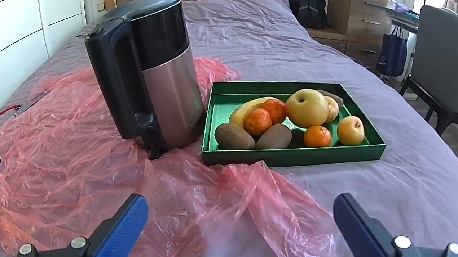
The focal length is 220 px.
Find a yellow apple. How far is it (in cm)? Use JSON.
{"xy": [305, 107], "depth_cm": 34.6}
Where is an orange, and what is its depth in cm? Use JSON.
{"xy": [318, 136], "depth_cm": 33.1}
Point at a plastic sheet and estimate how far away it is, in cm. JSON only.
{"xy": [67, 170], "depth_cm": 29.4}
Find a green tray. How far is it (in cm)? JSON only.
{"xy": [228, 95], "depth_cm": 48.5}
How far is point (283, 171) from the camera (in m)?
0.305
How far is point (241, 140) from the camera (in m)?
0.325
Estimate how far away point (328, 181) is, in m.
0.282
